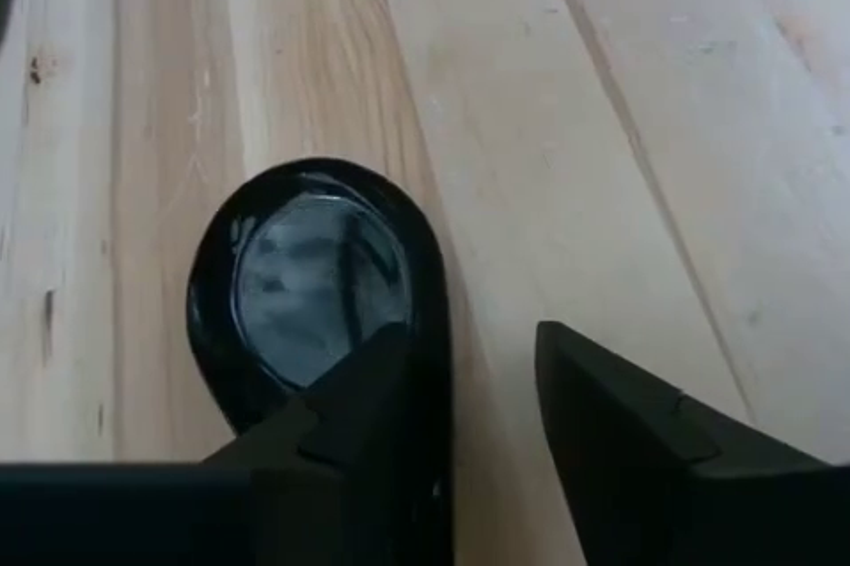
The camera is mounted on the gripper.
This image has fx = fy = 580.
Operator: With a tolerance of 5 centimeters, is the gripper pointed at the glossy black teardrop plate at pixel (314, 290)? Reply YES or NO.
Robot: YES
